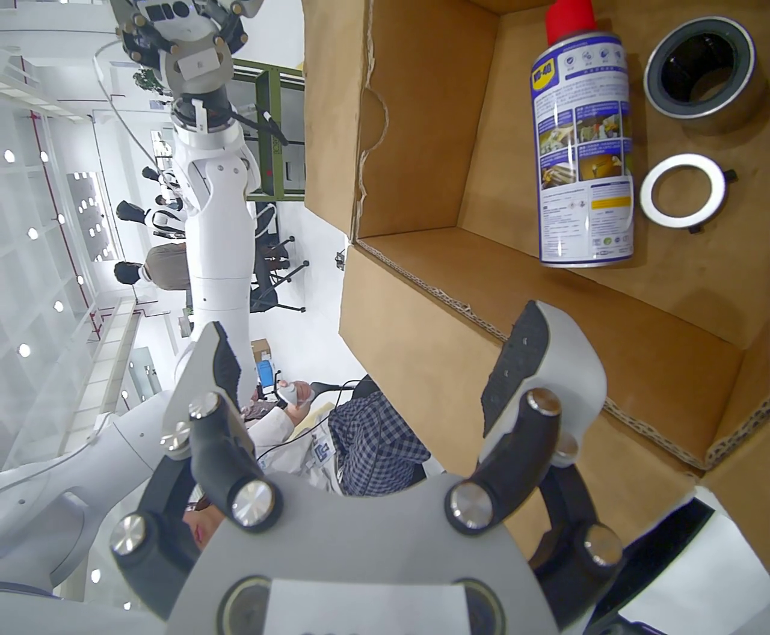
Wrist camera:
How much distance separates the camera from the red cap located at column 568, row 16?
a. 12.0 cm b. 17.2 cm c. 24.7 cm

b

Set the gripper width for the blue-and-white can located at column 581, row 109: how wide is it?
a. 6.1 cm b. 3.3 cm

a

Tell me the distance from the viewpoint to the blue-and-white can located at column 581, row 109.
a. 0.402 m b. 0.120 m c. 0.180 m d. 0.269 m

c

